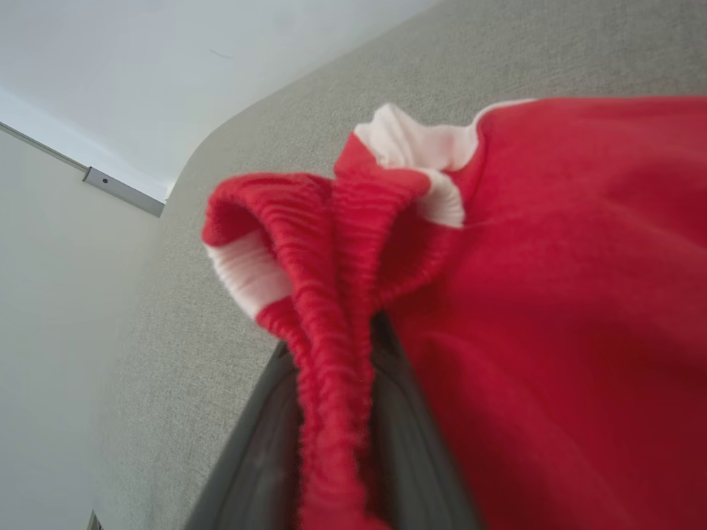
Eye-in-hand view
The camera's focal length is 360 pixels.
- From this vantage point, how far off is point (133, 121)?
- about 654 millimeters
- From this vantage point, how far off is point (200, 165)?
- about 398 millimeters
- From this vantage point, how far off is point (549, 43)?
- about 167 millimeters
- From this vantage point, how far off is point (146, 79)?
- about 562 millimeters
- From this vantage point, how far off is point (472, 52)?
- about 199 millimeters
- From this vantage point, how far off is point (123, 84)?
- about 582 millimeters
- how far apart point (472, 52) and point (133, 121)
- about 658 millimeters
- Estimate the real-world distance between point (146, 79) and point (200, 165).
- about 284 millimeters
